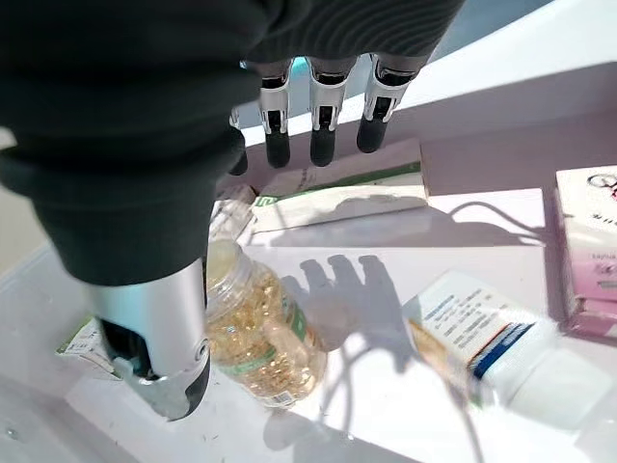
The spot at (156, 134) lies at a distance from the white bottle at (492, 352) of about 0.133 m.
Of the white bottle at (492, 352) and the spot at (59, 401), the shallower in depth is the white bottle at (492, 352).
The spot at (147, 93) and the spot at (400, 88) sit about 0.097 m from each other.
Judging by eye, the spot at (400, 88) is 0.111 m from the camera.
The z-distance from the camera to the spot at (156, 134) is 0.045 m.
Between the spot at (147, 93) and the spot at (86, 316), the nearer to the camera turns out to be the spot at (147, 93).
Of the spot at (33, 190) and the spot at (238, 185), the one nearer the lens is the spot at (33, 190).
